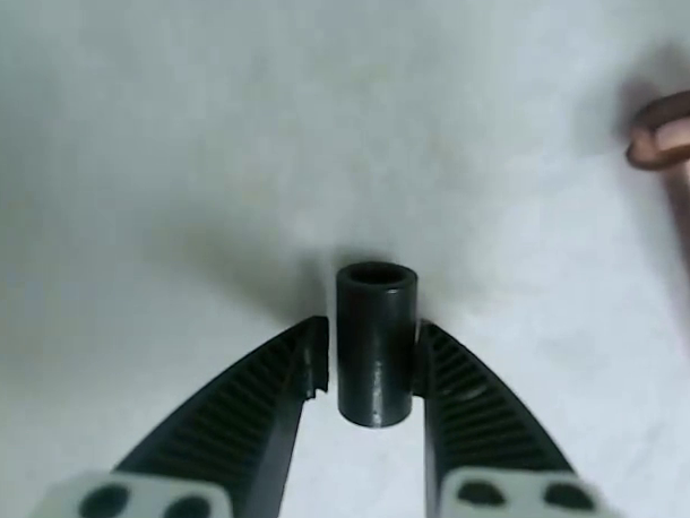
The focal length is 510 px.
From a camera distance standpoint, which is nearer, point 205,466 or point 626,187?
point 205,466

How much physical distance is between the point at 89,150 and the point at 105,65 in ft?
0.06

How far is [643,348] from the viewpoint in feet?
0.41

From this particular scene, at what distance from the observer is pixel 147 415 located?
132mm

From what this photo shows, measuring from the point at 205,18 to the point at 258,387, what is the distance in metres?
0.07

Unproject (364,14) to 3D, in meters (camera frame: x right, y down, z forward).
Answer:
(0.004, -0.049, 0.102)

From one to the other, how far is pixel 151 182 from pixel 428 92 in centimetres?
6.3

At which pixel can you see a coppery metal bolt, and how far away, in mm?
(670,126), 96 mm

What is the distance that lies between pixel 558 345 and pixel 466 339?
0.075 ft

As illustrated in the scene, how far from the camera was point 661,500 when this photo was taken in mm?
140

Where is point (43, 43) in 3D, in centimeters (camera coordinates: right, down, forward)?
(-6.0, -4.3, 10.4)

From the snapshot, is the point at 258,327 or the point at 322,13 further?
the point at 258,327

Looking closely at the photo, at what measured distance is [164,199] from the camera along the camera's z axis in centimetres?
11.4

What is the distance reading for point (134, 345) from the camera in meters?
0.12

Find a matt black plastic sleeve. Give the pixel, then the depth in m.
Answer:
(374, 344), 0.113 m

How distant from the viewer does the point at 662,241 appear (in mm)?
116

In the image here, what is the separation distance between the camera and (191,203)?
0.375 feet

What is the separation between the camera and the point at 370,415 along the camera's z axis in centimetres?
12.0
